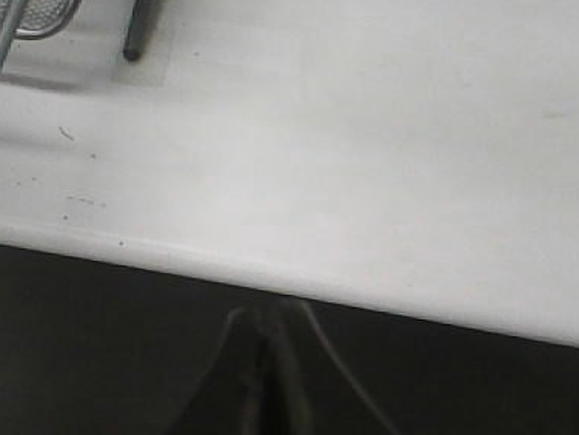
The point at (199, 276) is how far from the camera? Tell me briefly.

It's 39cm away.

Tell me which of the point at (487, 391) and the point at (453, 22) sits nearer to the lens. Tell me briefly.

The point at (453, 22), by the look of it.

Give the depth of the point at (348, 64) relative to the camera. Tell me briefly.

Somewhere near 44cm.

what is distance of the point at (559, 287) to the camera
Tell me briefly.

I'd say 39cm.

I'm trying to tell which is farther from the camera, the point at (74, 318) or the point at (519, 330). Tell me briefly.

That's the point at (74, 318).

